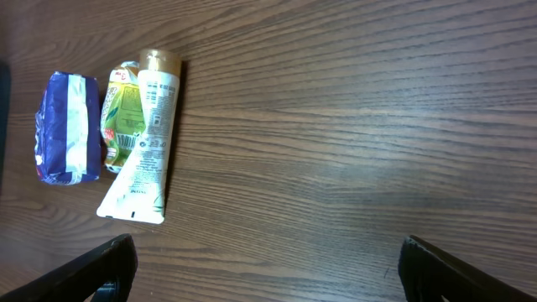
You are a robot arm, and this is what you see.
[request] In image terms, is the gold cap at x=157, y=59 left of the end effector? Yes or no?
[reply] Yes
[request] By how much should the gripper move forward to bring its tips level with the gold cap at x=157, y=59? Use centimetres.
[reply] 25.1 cm more.
[request] Am I supposed to move up or down in my camera frame to point at the gold cap at x=157, y=59?
[reply] Needs to go up.
